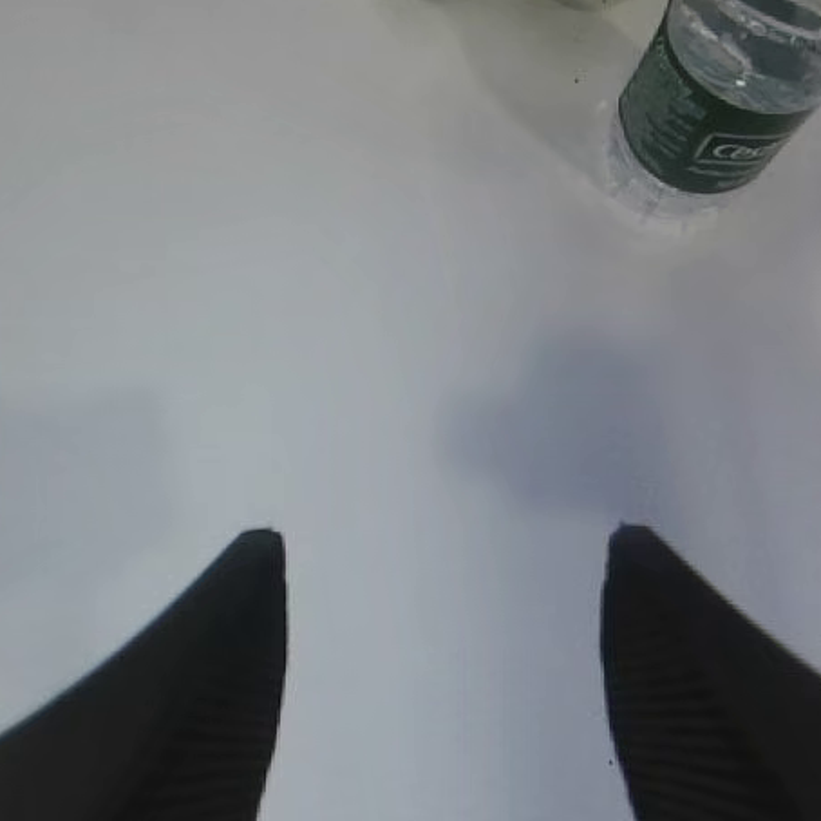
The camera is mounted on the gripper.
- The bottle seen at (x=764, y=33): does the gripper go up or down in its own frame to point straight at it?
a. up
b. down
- a
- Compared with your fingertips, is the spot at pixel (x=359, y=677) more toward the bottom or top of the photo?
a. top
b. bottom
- b
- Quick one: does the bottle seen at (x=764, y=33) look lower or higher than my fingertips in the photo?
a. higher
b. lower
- a
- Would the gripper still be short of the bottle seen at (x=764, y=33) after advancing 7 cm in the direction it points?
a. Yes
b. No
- a
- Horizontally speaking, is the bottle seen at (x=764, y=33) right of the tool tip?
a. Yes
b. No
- a
